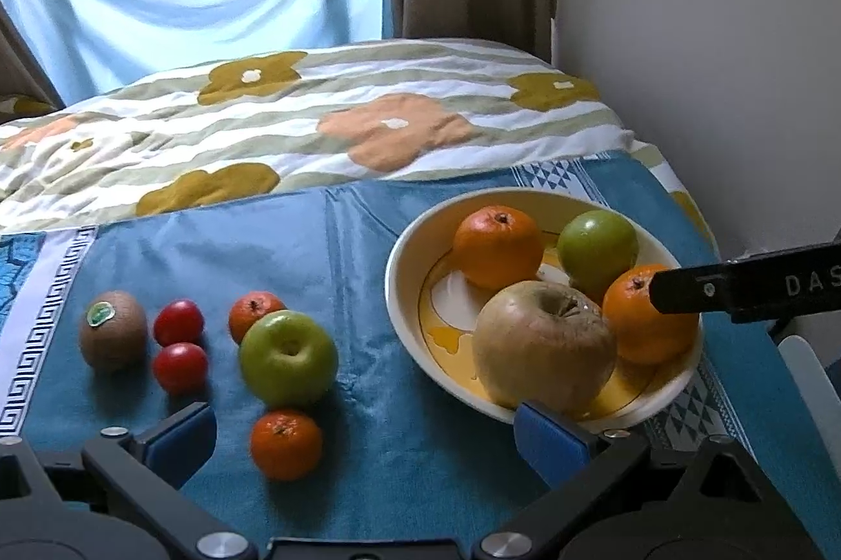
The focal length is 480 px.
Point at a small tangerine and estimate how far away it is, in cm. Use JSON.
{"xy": [286, 444], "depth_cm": 21.9}
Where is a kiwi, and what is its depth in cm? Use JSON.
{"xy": [112, 330], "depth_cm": 26.9}
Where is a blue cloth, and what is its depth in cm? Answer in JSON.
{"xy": [257, 250], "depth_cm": 36.2}
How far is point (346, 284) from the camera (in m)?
0.328
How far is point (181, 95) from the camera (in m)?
1.082
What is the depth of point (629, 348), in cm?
23.7
